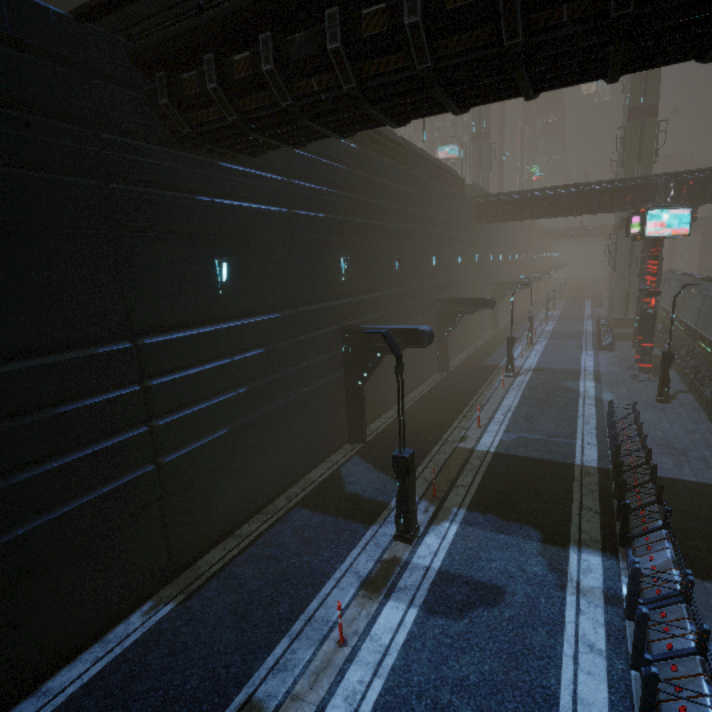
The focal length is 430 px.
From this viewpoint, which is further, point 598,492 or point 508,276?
point 508,276

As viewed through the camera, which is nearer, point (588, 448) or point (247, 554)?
point (247, 554)

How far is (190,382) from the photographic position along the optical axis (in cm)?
1052

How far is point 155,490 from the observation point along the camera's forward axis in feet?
32.1

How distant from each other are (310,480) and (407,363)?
35.6 ft

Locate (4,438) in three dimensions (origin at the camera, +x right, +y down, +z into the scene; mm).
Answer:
(-5870, 1378, 7221)

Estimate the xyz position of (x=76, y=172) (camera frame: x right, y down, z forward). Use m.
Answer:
(-5.20, -3.41, 8.13)

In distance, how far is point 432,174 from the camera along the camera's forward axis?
26829 millimetres

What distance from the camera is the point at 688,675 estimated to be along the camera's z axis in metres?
6.58

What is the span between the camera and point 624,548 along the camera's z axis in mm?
10414

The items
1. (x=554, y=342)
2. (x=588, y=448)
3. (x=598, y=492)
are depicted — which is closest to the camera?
(x=598, y=492)

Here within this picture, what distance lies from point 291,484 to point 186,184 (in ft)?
32.0

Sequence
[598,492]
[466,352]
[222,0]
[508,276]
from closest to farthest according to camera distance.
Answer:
[222,0] < [598,492] < [466,352] < [508,276]

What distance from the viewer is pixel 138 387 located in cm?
934

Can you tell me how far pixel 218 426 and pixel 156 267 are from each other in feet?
14.0

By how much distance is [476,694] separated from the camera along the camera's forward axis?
23.5 ft

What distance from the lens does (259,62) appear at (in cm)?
773

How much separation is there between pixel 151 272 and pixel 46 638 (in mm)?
7497

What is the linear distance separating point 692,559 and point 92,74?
16.7 m

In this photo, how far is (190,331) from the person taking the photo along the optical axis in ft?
34.5

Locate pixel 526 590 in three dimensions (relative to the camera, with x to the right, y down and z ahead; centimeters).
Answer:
(380, 523, 936)

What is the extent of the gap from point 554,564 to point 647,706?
3.95 meters
